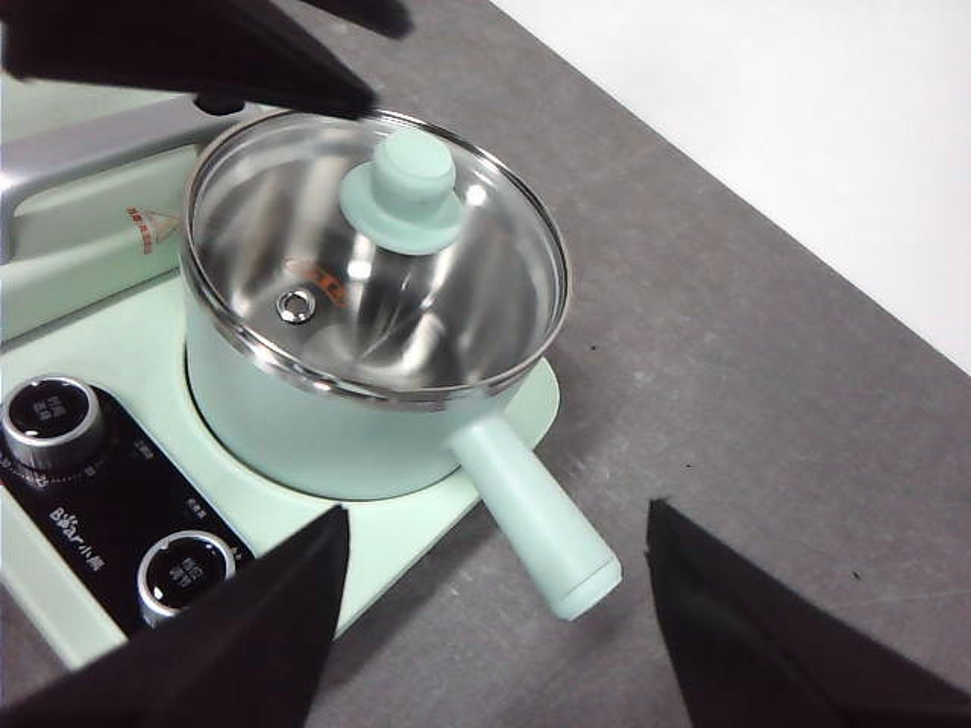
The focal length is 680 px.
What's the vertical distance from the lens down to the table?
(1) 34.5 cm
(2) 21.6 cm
1

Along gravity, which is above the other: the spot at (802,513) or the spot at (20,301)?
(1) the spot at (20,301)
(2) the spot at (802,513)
1

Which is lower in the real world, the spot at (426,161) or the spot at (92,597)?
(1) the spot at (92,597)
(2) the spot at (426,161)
1

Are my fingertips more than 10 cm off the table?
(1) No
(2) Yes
2

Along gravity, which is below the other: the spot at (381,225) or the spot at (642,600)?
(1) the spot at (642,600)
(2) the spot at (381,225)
1

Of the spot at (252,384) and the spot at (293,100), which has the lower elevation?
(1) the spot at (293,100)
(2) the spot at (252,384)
2

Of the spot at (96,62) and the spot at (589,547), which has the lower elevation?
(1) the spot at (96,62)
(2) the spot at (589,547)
2

